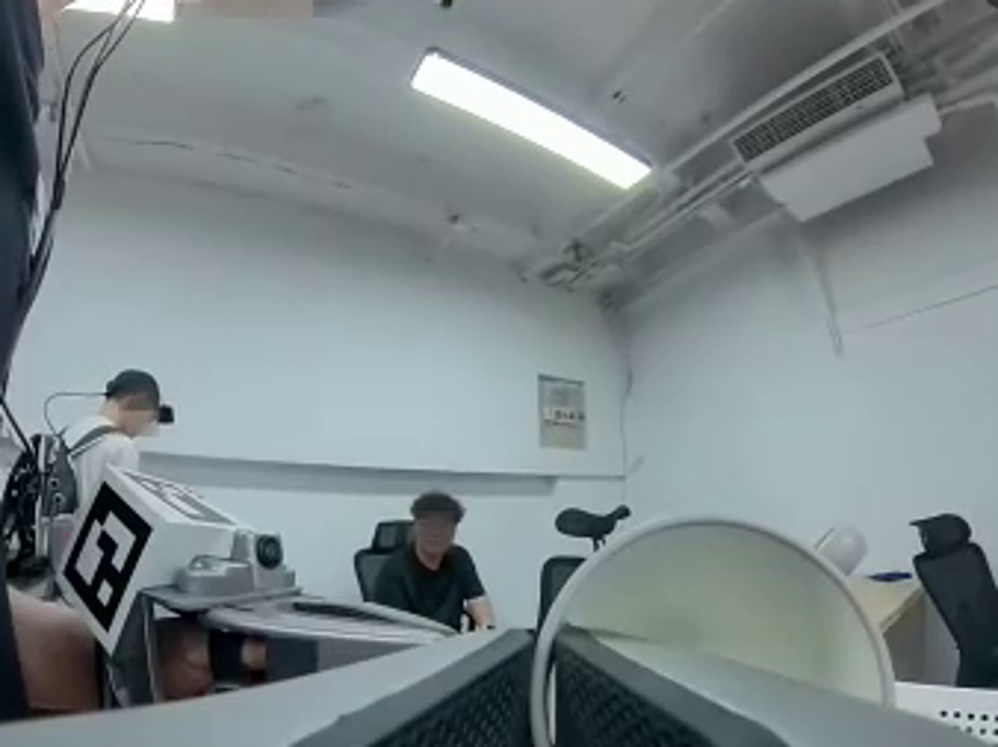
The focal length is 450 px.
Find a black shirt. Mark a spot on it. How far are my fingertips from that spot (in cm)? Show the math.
Where the fingertips would meet: pixel (517, 623), depth ≈ 10.7 cm
Black shirt: pixel (411, 586), depth ≈ 191.3 cm
Ahead = object depth − fingertip depth = 191.3 − 10.7 = 180.6 cm
Right of the fingertips ≈ -59.4 cm
Down from the fingertips ≈ 73.2 cm
Straight-line distance = √(ahead² + right² + down²) = √(180.6² + (-59.4)² + 73.2²) = 203.7 cm
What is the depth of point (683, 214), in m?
2.790
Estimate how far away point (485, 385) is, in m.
3.137
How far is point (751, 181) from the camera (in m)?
2.495
